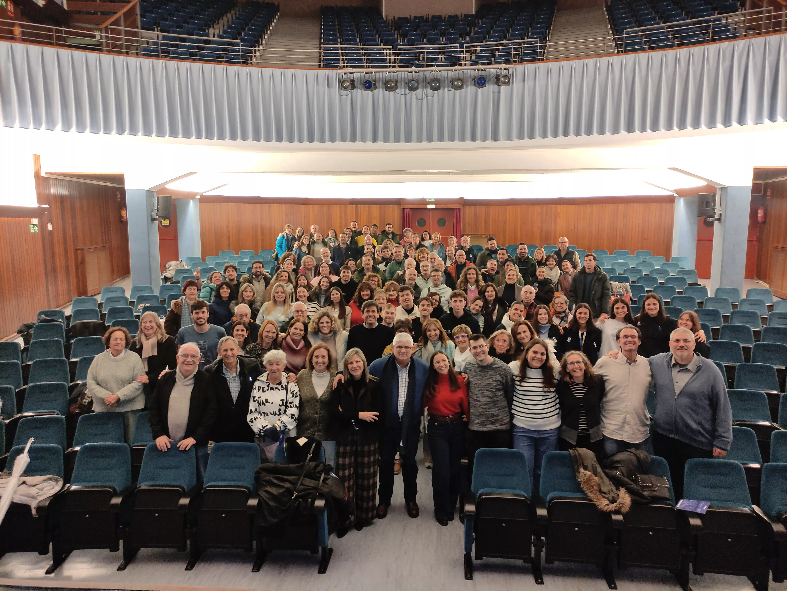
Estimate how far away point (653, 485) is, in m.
4.403
